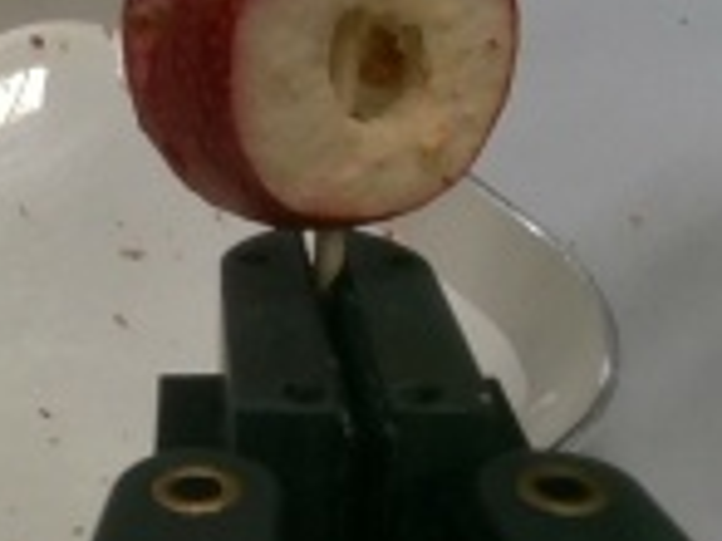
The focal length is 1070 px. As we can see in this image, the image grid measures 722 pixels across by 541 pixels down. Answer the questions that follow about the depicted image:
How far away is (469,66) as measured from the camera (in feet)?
0.27

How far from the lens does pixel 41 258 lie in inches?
6.91

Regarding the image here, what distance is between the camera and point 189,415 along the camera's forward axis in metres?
0.09

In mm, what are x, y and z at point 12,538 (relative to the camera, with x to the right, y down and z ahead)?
(-47, 36, 140)

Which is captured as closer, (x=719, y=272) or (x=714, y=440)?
(x=714, y=440)

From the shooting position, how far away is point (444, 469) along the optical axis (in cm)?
7.8

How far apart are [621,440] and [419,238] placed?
49 mm

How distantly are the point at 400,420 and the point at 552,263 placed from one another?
0.363 ft

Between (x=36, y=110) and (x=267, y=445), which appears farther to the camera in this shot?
(x=36, y=110)

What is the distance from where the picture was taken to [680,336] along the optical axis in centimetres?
20.4

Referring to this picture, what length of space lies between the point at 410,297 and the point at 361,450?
0.02 metres

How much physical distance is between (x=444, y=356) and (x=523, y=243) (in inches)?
4.10

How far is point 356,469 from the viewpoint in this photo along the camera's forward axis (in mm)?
82

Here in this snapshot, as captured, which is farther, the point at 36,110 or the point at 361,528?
the point at 36,110

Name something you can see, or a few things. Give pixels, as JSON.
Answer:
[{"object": "thick red-skinned fruit slice", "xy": [321, 31]}]

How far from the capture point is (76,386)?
159 mm

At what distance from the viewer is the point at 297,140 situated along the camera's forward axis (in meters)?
0.08

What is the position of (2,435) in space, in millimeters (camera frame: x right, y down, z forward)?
(-52, 24, 150)
